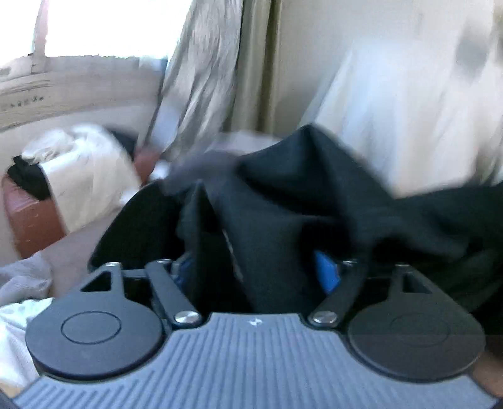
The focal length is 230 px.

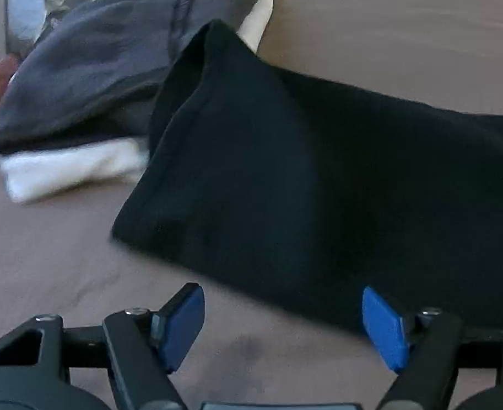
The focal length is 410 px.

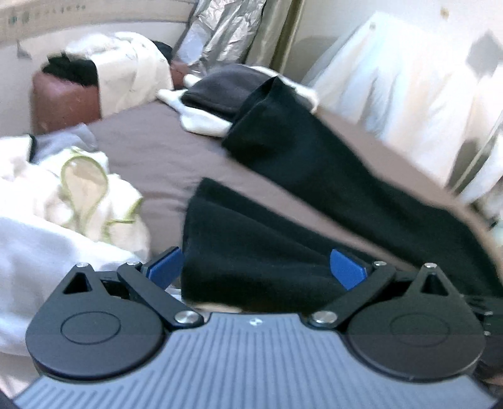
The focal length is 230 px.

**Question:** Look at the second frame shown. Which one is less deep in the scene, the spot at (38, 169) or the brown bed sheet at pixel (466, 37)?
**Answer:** Depth-wise, of the spot at (38, 169) and the brown bed sheet at pixel (466, 37), the nearer is the spot at (38, 169).

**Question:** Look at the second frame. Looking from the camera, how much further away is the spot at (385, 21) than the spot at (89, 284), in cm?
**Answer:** With the spot at (89, 284) set to zero depth, the spot at (385, 21) sits at 21.2 cm.

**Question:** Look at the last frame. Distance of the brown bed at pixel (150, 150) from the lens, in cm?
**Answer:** The depth of the brown bed at pixel (150, 150) is 38.8 cm.

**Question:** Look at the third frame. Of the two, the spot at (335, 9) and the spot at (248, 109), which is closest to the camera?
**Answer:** Of the two, the spot at (335, 9) and the spot at (248, 109), the one nearest the camera is the spot at (248, 109).

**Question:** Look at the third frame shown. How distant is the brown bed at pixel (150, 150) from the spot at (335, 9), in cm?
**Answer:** The segment joining the spot at (335, 9) and the brown bed at pixel (150, 150) has a length of 140.7 cm.

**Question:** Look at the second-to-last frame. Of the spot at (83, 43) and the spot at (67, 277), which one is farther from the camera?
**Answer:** Between the spot at (83, 43) and the spot at (67, 277), the one that lies farther from the camera is the spot at (83, 43).

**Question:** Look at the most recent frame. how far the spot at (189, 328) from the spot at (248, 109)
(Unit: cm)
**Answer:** Measured point to point, the spot at (189, 328) and the spot at (248, 109) are 43.1 cm apart.

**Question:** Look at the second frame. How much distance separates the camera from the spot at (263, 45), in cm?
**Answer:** Seen from the camera, the spot at (263, 45) lies at a depth of 52.9 cm.

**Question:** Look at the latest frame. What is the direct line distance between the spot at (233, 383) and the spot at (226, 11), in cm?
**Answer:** The spot at (233, 383) and the spot at (226, 11) sit about 119.6 cm from each other.

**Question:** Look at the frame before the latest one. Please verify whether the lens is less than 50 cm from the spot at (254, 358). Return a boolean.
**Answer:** True

